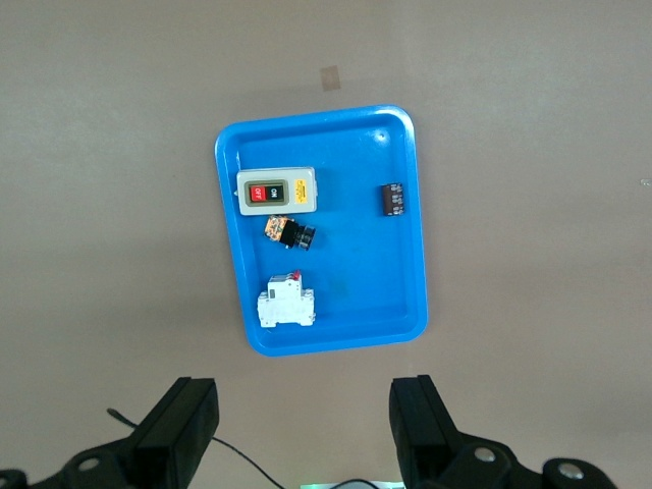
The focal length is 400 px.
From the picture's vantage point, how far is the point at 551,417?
642 millimetres

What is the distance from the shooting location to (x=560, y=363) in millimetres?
620

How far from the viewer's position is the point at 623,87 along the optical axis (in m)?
0.529

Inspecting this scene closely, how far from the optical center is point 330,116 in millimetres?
513

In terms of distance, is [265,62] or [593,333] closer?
[265,62]

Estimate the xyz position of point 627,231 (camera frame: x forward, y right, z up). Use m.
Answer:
(0.573, 0.436, 0.025)

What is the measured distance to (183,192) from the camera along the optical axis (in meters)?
0.557

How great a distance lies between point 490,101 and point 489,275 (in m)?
0.247

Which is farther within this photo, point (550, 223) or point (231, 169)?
point (550, 223)

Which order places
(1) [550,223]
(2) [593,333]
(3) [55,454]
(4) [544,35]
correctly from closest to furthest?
(4) [544,35]
(1) [550,223]
(2) [593,333]
(3) [55,454]

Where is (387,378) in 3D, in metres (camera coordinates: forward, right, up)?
(0.623, 0.092, -0.205)

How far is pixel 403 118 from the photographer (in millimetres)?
510

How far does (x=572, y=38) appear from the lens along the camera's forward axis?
515mm

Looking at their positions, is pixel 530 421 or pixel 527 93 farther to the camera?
pixel 530 421

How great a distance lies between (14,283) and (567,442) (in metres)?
0.912

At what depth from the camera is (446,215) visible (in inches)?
22.30

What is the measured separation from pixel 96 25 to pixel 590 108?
2.190 feet

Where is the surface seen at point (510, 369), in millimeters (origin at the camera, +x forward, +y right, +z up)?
(622, 288, -191)

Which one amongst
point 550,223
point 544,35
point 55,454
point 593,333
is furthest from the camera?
point 55,454

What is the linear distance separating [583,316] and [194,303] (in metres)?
0.595

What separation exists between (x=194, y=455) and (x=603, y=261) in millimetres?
642

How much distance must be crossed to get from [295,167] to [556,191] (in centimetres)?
37.2

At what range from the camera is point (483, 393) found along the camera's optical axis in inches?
24.85
